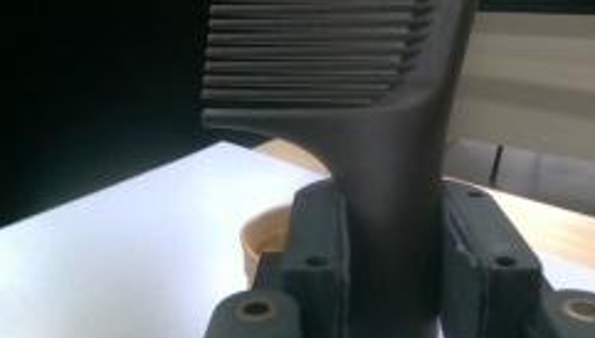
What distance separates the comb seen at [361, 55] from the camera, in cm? 8.4 cm
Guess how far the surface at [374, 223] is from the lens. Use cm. 8.6 cm
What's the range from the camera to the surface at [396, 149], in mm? 82 mm
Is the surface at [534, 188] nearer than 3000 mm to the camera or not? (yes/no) Yes
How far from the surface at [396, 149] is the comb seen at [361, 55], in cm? 1.6 cm
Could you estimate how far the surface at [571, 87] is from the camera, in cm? 140.4 cm
